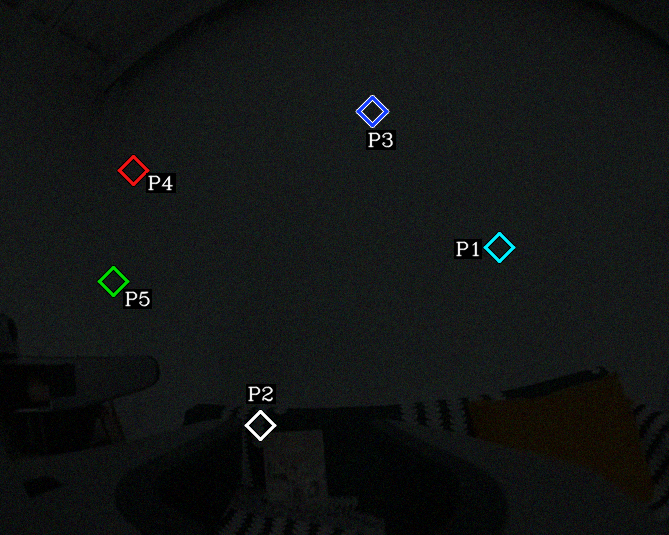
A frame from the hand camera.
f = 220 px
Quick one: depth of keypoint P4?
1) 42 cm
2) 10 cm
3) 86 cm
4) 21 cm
3) 86 cm

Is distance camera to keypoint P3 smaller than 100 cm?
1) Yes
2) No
1) Yes

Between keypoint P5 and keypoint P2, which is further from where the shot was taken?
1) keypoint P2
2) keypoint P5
2) keypoint P5

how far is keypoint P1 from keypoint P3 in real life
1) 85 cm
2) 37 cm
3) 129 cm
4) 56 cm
4) 56 cm

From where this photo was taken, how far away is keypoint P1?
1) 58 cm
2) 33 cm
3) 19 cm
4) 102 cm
1) 58 cm

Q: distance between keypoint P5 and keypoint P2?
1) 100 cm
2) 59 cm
1) 100 cm

